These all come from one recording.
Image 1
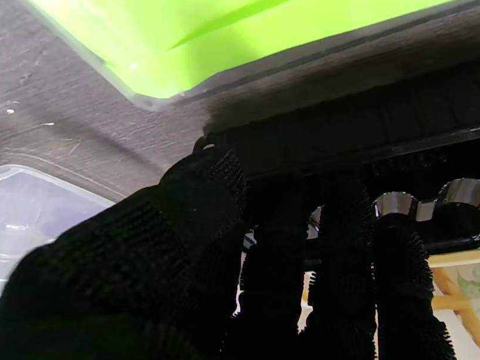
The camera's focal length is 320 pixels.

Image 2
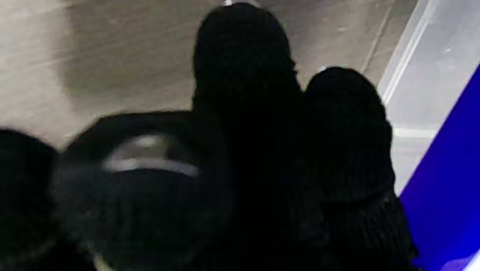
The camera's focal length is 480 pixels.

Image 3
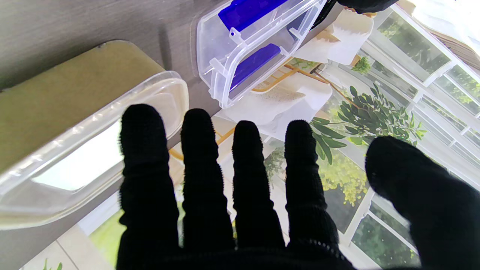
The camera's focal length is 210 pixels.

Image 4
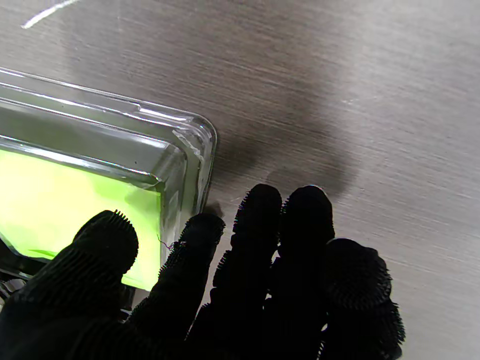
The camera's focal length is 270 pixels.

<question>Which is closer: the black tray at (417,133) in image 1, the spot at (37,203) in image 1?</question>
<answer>black tray at (417,133) in image 1</answer>
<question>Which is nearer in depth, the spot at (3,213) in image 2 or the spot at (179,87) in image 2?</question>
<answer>spot at (3,213) in image 2</answer>
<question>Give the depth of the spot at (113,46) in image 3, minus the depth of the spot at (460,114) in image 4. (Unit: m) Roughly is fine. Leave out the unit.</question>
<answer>0.06</answer>
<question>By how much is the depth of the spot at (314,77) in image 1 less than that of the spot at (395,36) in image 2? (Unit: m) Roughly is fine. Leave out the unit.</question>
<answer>0.04</answer>
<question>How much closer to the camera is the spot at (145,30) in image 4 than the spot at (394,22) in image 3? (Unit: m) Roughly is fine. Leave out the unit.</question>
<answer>0.75</answer>
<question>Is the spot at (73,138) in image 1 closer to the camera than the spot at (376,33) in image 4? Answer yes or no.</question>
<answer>no</answer>
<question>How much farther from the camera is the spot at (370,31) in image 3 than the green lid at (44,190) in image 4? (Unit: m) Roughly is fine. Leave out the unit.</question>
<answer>0.77</answer>
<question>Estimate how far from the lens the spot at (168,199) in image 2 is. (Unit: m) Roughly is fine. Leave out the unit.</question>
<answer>0.07</answer>
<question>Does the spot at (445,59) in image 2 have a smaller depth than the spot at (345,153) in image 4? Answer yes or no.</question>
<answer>no</answer>
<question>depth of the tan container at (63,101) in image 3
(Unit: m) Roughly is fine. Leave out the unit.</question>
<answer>0.14</answer>
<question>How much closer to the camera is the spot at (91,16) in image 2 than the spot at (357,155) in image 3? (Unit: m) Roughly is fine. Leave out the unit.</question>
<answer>0.47</answer>
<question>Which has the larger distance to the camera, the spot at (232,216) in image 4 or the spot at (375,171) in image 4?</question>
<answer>spot at (232,216) in image 4</answer>
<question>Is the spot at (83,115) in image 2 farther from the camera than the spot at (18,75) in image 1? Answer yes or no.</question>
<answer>yes</answer>
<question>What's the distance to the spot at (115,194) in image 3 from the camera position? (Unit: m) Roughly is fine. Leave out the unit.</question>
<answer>0.42</answer>
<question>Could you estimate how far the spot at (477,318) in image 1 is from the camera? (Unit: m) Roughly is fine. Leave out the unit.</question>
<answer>0.33</answer>
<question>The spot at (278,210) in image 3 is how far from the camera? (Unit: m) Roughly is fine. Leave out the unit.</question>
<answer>0.48</answer>
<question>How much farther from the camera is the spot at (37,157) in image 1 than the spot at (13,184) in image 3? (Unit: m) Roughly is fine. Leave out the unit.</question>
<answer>0.04</answer>
